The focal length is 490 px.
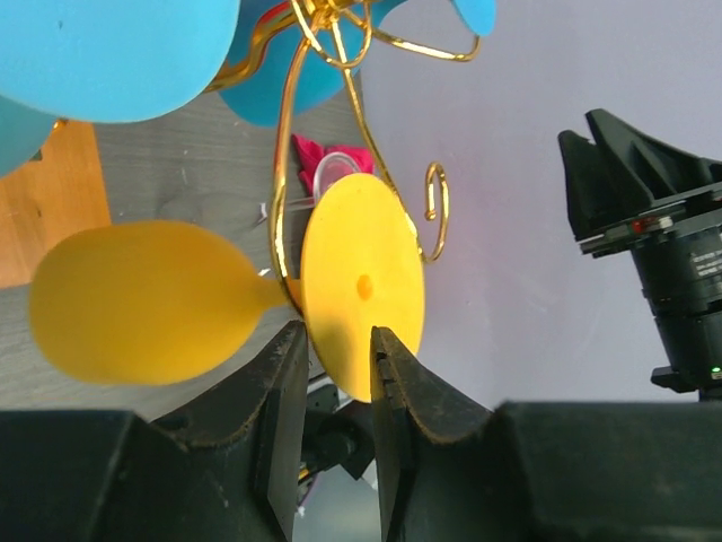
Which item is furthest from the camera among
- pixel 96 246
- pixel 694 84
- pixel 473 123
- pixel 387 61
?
pixel 387 61

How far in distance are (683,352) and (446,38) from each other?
59.2 cm

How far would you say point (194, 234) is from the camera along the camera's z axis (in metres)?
0.20

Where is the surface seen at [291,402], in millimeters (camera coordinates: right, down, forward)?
(-14, 27, 100)

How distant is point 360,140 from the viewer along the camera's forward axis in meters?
0.80

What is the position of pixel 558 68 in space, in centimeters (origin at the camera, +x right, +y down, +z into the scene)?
(27.3, -27.9, 68.0)

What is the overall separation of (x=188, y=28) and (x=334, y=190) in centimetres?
5.8

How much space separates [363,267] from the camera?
162mm

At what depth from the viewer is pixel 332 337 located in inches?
5.70

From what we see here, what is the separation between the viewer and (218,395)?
0.289 ft

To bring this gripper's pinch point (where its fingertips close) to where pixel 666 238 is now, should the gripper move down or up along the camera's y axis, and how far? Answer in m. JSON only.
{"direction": "up", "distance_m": 0.040}

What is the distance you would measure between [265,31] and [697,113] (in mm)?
599

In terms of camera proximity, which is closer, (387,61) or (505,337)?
(505,337)

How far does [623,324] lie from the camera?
0.67 metres

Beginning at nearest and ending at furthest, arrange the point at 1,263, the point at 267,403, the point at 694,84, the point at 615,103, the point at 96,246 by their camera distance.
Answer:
1. the point at 267,403
2. the point at 96,246
3. the point at 1,263
4. the point at 694,84
5. the point at 615,103

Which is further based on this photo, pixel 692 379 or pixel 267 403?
pixel 692 379

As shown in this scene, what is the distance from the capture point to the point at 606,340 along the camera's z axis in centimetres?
68.8

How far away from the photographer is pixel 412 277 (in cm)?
18.9

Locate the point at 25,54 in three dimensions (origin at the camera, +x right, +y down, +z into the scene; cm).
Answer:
(-5.6, -3.6, 7.9)

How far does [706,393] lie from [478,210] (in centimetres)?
45.9

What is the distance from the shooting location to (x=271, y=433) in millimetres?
75

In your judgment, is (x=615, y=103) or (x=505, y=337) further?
(x=505, y=337)

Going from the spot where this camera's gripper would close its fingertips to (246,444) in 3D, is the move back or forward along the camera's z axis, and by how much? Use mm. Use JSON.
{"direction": "back", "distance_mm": 90}

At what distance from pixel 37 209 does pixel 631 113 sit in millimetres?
678

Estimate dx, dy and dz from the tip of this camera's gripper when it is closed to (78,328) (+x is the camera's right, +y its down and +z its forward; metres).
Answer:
(-0.113, 0.006, 0.054)

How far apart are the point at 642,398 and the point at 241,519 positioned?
747 mm

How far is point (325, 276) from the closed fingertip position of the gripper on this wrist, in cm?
1.9
